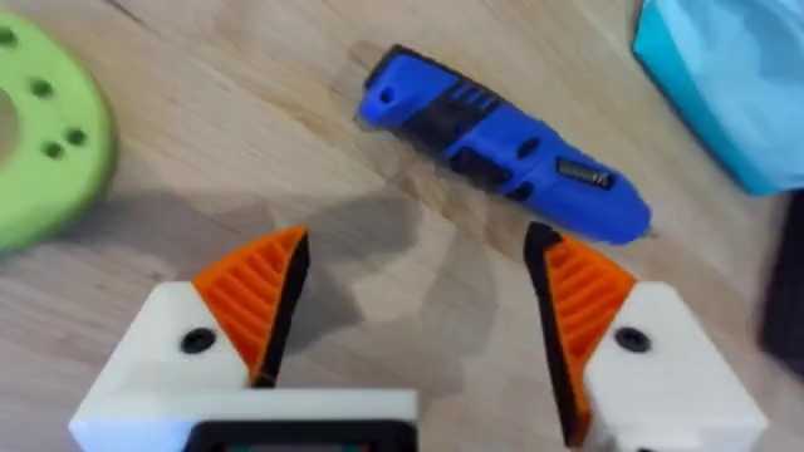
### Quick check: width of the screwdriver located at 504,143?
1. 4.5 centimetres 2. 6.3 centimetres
1

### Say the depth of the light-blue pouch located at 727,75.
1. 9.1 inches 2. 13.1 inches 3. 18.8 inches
2

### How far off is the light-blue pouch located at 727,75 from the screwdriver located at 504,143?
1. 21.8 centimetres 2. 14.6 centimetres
1

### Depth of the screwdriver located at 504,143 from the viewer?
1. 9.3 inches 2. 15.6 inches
1

